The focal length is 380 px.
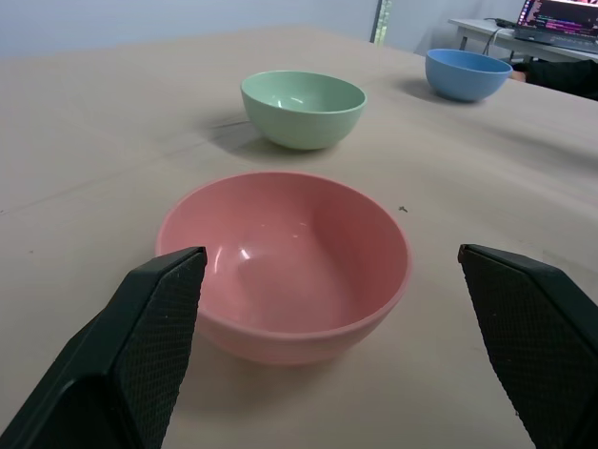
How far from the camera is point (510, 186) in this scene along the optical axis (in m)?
0.373

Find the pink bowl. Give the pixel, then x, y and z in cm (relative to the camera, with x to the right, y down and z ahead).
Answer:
(286,262), at (-0.8, 2.5, 25.0)

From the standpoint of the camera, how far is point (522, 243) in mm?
299

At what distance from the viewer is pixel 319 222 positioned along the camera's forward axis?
25.6 cm

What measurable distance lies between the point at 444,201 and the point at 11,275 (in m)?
0.330

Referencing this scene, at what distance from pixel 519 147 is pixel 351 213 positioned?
13.17 inches

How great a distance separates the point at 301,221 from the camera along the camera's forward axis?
26.1 centimetres

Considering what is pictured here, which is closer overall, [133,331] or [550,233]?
[133,331]

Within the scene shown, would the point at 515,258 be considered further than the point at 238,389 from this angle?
No

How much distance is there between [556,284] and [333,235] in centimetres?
18.2

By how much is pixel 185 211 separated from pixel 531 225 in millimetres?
288

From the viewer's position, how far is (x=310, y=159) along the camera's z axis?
375 millimetres

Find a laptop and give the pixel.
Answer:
(566, 16)

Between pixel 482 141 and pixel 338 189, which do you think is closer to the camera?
pixel 338 189

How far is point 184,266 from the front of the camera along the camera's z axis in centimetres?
8.7

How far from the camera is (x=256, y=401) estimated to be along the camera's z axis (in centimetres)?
17.7

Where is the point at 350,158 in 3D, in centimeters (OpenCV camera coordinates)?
(5.3, -6.7, 38.4)

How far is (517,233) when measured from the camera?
0.311 meters

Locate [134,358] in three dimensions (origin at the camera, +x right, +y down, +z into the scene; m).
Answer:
(-0.027, 0.022, 0.061)
